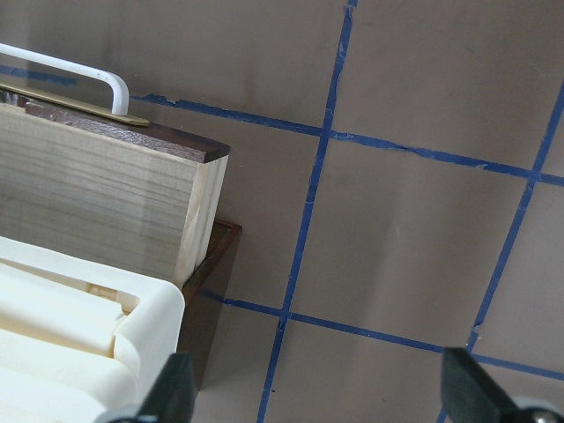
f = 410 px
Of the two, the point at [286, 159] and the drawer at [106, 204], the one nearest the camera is the drawer at [106, 204].
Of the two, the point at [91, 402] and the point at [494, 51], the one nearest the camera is the point at [91, 402].
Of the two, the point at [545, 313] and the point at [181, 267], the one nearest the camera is the point at [181, 267].
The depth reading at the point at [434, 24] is 42.7 cm.
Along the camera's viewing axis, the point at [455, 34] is 42.7 cm out.
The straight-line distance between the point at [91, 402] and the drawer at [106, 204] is 21.1 cm.
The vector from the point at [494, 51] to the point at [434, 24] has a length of 6.9 cm.
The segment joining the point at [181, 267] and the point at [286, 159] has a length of 19.8 cm.
